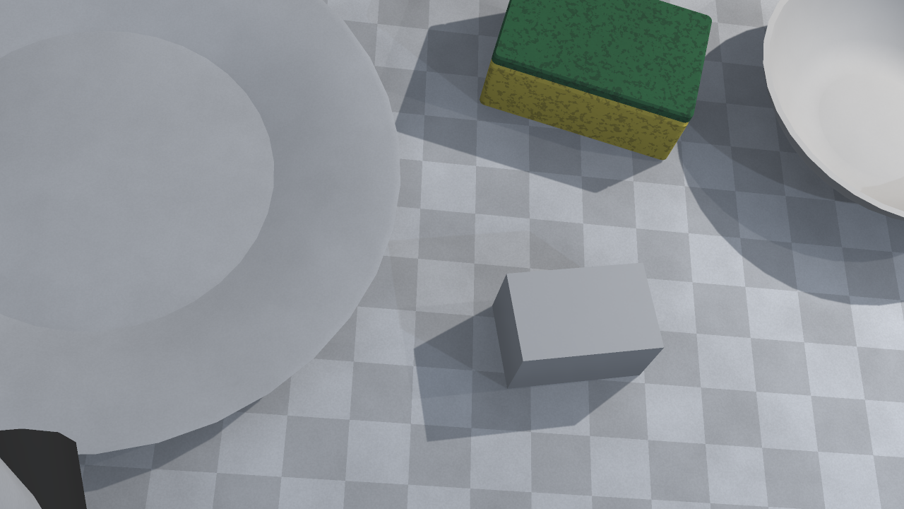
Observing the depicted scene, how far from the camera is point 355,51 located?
1.594ft

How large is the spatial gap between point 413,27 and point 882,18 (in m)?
0.237

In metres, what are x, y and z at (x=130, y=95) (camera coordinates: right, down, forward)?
(-0.142, -0.071, 0.475)

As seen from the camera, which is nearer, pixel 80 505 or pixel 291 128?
pixel 80 505

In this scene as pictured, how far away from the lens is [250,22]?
1.616 feet

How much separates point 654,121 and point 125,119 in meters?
0.234

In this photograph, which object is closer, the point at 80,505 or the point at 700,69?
the point at 80,505

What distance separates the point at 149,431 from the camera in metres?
0.398

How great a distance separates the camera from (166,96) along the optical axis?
478 mm

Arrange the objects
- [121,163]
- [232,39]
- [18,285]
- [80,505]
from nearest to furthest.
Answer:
[80,505], [18,285], [121,163], [232,39]

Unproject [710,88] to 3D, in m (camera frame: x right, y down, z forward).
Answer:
(0.127, -0.082, 0.529)

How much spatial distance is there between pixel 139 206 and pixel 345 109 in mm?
98

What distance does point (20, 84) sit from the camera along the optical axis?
1.541ft

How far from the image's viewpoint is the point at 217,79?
485 mm

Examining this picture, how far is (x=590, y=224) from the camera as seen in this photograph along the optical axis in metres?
0.485

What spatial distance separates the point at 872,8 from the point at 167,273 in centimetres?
36.7

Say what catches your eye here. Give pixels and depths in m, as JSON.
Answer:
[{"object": "block", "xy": [575, 324], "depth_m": 0.425}]

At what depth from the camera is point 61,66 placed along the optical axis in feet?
1.564
